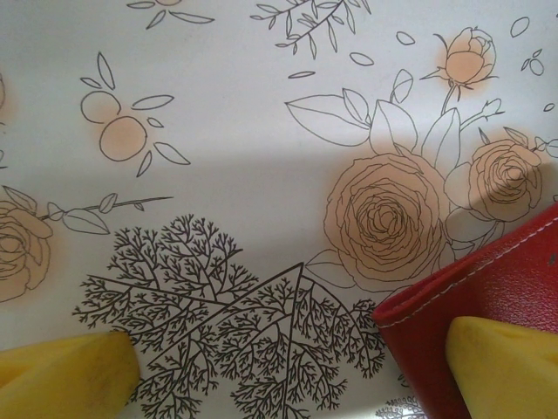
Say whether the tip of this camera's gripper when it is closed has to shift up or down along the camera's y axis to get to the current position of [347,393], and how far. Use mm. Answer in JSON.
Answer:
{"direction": "down", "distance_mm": 19}

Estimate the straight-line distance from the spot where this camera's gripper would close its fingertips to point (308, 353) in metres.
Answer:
0.010

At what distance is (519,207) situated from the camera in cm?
10.7

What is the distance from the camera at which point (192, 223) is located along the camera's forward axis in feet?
0.305

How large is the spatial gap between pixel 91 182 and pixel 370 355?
92 mm

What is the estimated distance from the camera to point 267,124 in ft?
0.315

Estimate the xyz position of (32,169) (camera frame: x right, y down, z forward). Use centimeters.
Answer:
(-6.5, -1.0, 8.7)

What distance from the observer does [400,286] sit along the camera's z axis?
101 millimetres

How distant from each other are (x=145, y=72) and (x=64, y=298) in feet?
0.209

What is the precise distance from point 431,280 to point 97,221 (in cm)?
9.5

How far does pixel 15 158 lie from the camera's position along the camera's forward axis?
8.7cm

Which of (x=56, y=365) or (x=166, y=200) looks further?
(x=166, y=200)

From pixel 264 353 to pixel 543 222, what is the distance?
3.58 inches

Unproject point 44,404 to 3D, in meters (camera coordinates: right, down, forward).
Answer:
(-0.045, 0.037, 0.063)

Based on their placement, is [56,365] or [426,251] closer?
[56,365]

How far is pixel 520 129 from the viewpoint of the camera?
107 millimetres

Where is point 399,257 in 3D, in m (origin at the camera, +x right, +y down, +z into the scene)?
(0.035, 0.014, 0.101)

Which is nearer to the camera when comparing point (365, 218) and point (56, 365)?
point (56, 365)

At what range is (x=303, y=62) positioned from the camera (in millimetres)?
98

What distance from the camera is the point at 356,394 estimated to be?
3.91 inches

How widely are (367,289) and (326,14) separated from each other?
0.267ft

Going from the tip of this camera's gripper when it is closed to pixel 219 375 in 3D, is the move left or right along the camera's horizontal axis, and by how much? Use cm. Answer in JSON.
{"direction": "left", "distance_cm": 1.9}

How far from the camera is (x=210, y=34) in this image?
3.69 inches

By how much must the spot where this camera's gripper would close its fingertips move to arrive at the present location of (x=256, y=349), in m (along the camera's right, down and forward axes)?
(-0.009, 0.005, 0.002)

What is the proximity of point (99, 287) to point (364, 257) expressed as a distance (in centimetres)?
7.4
